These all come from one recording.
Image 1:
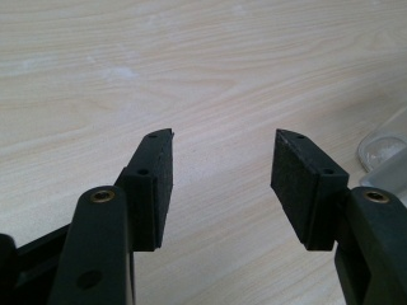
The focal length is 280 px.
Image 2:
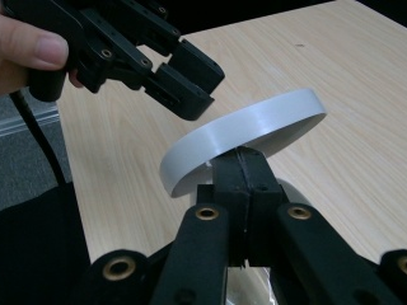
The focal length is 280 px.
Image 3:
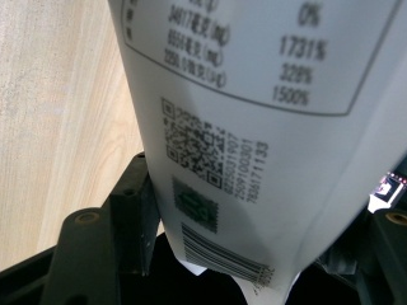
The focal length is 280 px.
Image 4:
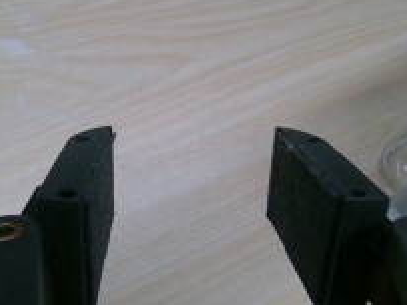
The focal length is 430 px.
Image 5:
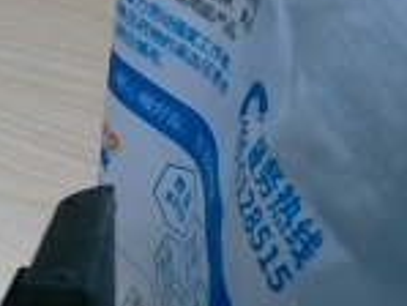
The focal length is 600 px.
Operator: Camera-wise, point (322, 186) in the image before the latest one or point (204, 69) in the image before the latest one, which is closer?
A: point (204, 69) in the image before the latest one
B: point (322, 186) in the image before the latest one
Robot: B
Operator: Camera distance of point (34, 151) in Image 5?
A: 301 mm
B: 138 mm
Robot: A
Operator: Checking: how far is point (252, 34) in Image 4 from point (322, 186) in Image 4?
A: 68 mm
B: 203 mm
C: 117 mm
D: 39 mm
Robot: B
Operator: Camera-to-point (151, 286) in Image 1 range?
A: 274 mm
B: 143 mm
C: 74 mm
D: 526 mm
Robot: B
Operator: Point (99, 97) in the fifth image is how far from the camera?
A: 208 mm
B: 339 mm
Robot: B
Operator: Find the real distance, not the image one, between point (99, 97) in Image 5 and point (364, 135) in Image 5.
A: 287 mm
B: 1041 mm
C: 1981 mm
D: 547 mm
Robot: A
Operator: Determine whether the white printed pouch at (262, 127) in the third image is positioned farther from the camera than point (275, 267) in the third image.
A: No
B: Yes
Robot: A
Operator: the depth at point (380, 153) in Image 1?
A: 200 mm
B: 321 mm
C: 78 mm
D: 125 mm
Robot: A
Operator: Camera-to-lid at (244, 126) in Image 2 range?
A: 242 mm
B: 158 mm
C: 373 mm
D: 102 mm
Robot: D
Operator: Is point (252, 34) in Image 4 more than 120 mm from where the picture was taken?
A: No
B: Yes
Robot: B
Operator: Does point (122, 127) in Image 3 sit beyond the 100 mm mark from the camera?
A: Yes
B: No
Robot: A
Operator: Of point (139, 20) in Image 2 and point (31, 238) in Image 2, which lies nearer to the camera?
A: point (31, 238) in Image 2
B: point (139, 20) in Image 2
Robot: B
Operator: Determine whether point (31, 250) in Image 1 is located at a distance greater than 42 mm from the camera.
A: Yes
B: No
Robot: A
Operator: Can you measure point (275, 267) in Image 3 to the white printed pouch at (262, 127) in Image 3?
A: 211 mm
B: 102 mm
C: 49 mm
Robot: C
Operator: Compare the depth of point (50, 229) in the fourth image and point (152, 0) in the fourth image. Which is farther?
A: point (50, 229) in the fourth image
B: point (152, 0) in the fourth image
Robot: B
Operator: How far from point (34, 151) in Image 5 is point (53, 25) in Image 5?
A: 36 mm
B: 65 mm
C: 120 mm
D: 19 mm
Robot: C
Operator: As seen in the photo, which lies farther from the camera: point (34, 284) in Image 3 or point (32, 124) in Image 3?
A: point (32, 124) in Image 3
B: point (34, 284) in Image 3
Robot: A
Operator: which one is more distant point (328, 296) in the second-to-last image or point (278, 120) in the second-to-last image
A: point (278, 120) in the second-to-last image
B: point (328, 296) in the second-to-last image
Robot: A
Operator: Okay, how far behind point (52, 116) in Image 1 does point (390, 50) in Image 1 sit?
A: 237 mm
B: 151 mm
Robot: B
